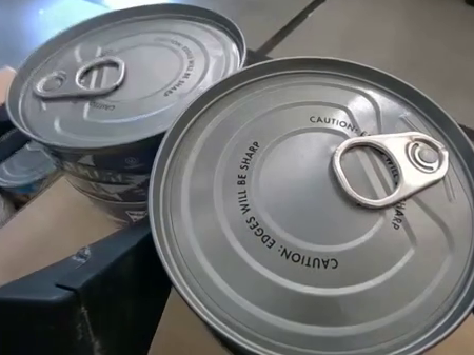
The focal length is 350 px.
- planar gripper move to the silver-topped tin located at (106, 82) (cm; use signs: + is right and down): (-7.6, -4.0)
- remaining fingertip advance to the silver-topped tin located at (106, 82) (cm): 3.0
